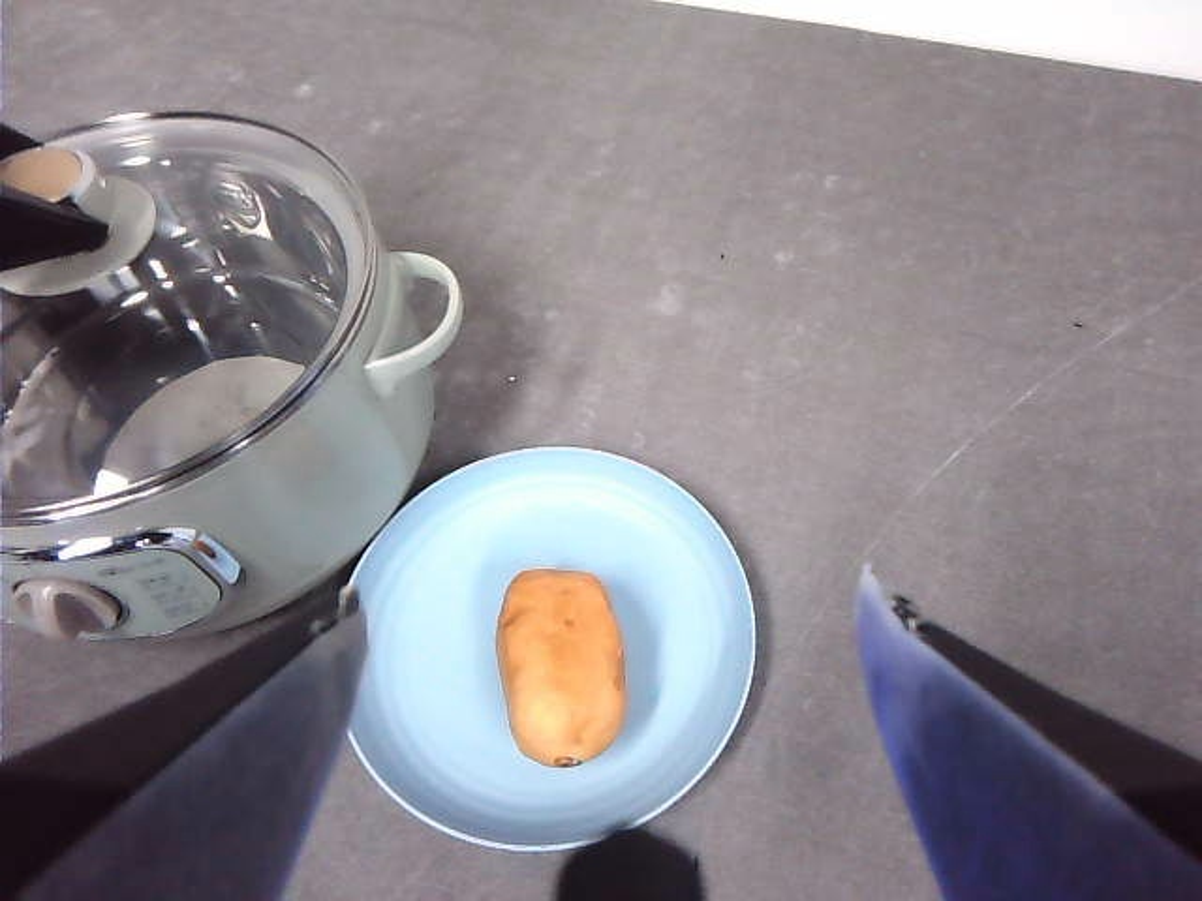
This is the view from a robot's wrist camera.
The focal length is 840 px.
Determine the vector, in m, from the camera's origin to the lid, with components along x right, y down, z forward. (-0.273, -0.042, 0.488)
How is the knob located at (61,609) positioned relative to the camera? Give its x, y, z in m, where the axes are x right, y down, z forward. (-0.227, 0.066, 0.347)
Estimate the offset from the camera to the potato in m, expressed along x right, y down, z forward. (-0.026, 0.078, 0.367)
